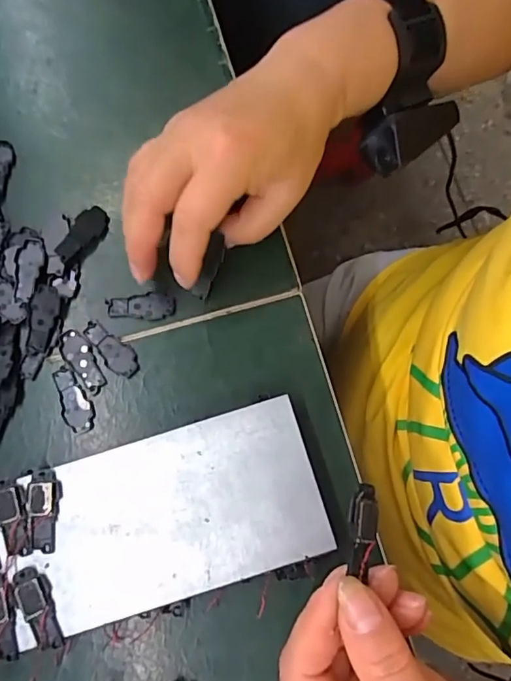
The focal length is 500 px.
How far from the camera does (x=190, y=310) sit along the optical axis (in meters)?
0.290

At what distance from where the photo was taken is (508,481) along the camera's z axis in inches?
9.43

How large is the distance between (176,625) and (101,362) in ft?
0.471

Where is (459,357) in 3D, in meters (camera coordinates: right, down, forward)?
(0.111, 0.009, 0.272)

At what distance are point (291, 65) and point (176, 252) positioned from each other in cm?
10.9

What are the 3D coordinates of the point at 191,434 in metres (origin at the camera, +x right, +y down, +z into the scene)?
(-0.033, 0.049, 0.260)

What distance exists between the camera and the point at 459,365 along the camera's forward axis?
27.1 cm

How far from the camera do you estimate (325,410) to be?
27.7cm

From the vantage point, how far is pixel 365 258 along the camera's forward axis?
0.536 meters

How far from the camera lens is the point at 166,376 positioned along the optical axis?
284 millimetres

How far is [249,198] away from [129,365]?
11.5 centimetres

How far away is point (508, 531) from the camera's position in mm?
242

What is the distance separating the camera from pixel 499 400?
244 millimetres

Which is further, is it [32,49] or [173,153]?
[32,49]

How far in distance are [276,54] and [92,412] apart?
0.211 metres

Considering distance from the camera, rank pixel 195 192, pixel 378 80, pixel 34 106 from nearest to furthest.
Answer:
pixel 195 192
pixel 378 80
pixel 34 106

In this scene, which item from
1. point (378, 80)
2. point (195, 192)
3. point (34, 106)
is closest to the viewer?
point (195, 192)

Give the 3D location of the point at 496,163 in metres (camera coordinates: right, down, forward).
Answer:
(0.559, -0.411, 1.156)

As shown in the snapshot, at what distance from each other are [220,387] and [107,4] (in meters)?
0.274

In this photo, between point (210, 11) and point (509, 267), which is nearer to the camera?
point (509, 267)

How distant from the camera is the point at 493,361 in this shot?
0.246m

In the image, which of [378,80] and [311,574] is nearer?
[311,574]
